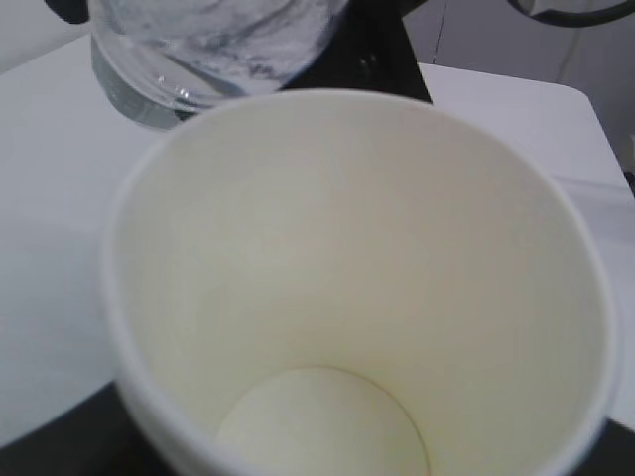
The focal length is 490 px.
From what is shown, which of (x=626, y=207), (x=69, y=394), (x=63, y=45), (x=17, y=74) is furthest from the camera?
(x=63, y=45)

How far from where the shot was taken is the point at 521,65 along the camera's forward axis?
1495mm

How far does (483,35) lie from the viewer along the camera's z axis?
146.6 cm

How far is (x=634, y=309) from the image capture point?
0.928 ft

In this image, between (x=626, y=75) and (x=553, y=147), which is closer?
(x=553, y=147)

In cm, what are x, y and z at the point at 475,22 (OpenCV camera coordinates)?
(46.6, -58.9, 145.2)

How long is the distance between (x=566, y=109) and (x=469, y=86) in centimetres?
9.8

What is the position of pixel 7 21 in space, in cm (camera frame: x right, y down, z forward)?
(-31.3, -20.3, 49.6)

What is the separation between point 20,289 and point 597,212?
0.38m

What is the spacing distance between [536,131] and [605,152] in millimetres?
60

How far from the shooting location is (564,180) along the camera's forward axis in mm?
388

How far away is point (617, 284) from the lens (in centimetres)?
29.8

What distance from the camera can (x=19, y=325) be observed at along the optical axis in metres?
0.25

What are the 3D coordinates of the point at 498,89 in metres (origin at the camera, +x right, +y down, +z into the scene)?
(0.195, -0.142, 0.529)

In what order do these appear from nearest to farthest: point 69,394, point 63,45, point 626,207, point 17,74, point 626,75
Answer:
1. point 69,394
2. point 626,207
3. point 17,74
4. point 63,45
5. point 626,75

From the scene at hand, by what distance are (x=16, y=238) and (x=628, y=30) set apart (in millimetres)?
1598

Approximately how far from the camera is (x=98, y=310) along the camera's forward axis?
0.26 metres

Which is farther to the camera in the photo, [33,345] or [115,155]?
[115,155]

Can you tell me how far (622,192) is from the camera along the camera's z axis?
1.246ft

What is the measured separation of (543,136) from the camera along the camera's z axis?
44.6 centimetres

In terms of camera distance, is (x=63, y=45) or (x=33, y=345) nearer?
(x=33, y=345)

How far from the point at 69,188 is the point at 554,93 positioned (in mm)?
481

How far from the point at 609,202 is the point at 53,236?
38.5cm
